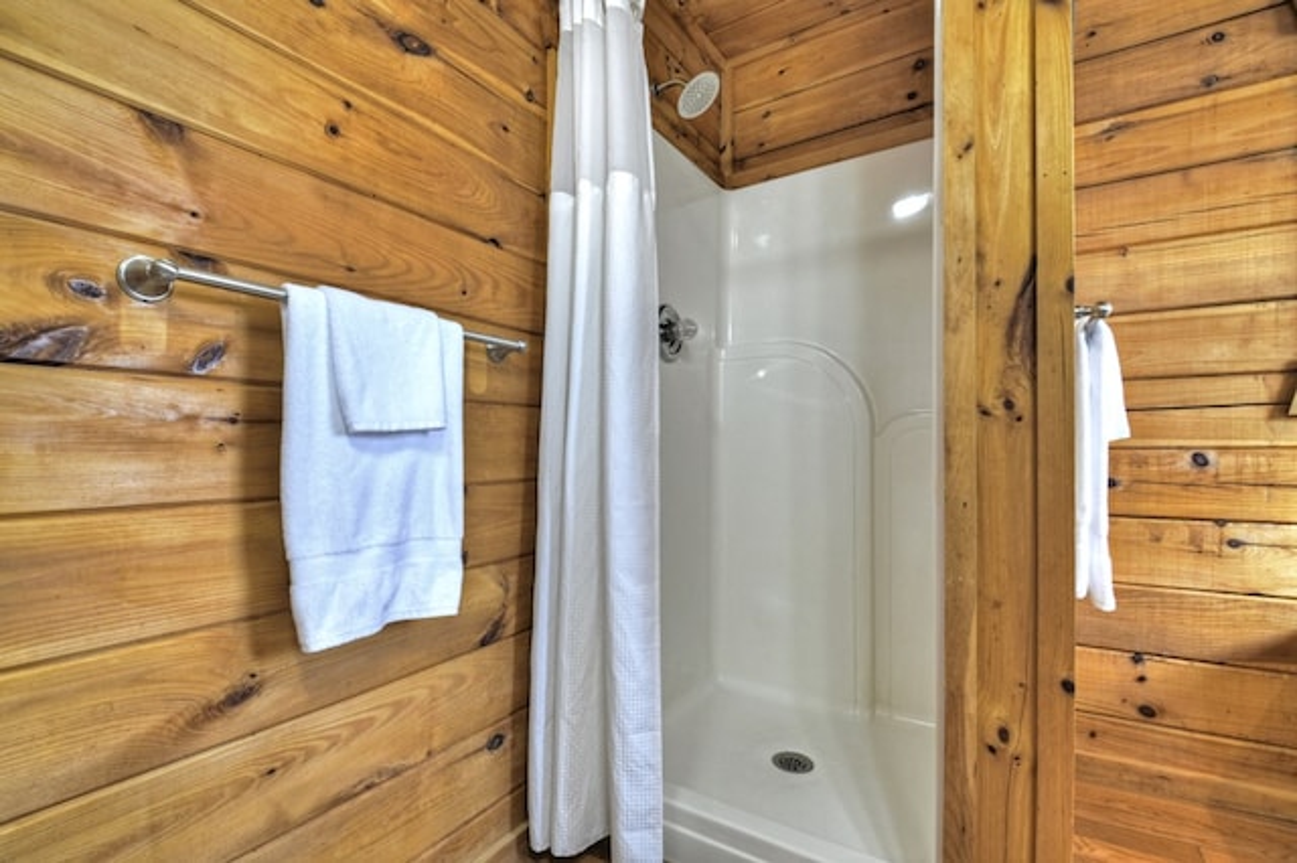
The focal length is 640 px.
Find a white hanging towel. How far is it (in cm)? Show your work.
Position in the image: (369, 464)
Edges: (365, 298), (369, 635)
Size in pixels = sqrt((369 - 365)^2 + (635 - 298)^2) = 337 px
Real size: about 60.0 cm
Distance = focal length * real size / size in pixels = 640 * 60.0 / 337 = 113.9 cm
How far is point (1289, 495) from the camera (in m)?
1.64
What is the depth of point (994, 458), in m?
1.18
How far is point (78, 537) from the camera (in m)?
0.93
